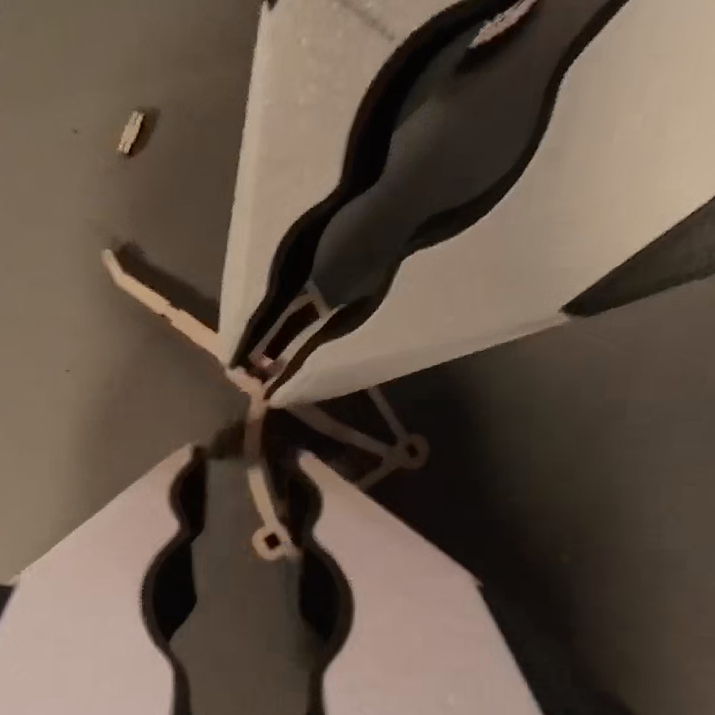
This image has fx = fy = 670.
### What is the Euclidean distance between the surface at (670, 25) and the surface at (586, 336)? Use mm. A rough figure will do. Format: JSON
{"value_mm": 86}

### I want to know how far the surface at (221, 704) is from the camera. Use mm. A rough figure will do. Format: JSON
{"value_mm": 141}

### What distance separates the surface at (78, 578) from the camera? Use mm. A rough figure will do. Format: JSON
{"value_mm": 87}

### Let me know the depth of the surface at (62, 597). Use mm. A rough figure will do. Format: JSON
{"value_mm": 82}

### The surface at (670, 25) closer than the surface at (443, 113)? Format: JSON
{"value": true}

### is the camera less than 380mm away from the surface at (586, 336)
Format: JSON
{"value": true}

